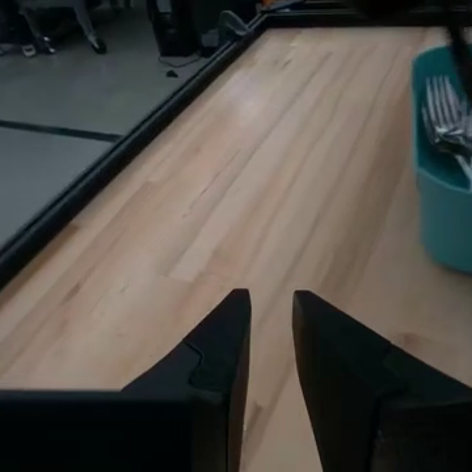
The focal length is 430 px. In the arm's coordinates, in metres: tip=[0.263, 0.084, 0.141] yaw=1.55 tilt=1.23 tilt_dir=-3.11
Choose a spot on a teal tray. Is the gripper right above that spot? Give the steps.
Teal tray: at (459, 211)
Spot straight below the gripper: below the picture
Gap right in the picture ≈ 0.111 m
Gap up in the picture ≈ 0.133 m
Picture right, in the arm's axes = (cos(yaw), sin(yaw)) = (cos(1.55), sin(1.55)) = (0.021, 1.000)
Picture up, in the arm's axes = (-sin(yaw), cos(yaw)) = (-1.000, 0.021)
Move = gap right * picture right + gap up * picture up = 0.111 * (0.021, 1.000) + 0.133 * (-1.000, 0.021) = (-0.131, 0.114) m
New position = tip + move = (0.263, 0.084) + (-0.131, 0.114) = (0.132, 0.198) m
Length of the move = sqrt((-0.131)^2 + 0.114^2) = 0.174 m
Lined up (within 0.02 m)? 0.174 >= 0.02, so no
